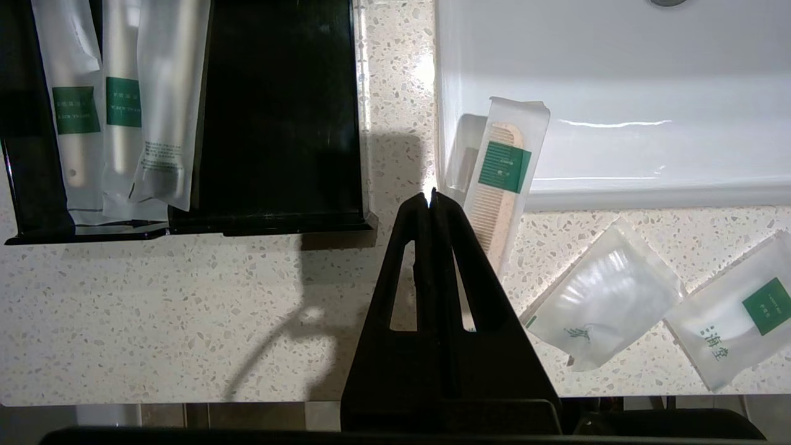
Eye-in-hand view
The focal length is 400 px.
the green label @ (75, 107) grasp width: 24 millimeters.
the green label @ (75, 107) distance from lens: 244 millimeters.
